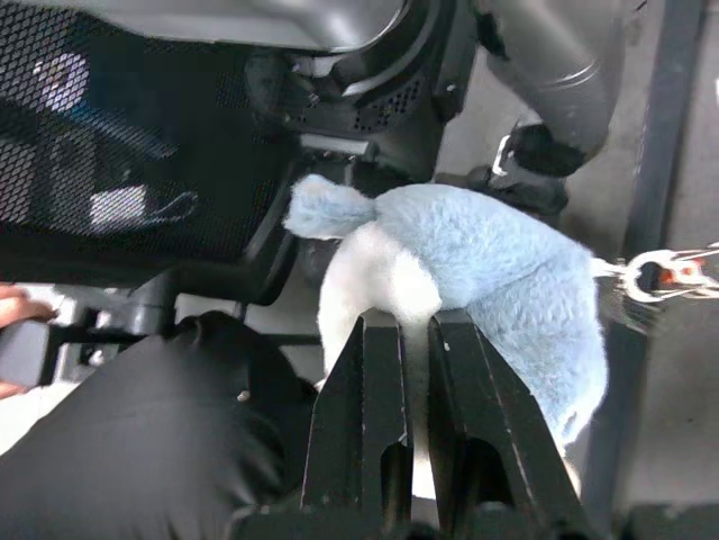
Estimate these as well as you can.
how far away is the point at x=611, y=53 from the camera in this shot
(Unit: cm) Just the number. 32.0
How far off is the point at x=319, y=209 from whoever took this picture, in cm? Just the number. 10.1
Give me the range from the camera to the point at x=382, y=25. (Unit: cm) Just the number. 20.4
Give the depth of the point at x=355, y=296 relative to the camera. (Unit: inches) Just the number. 3.9
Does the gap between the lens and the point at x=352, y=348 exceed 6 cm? Yep
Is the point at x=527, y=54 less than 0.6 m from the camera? Yep
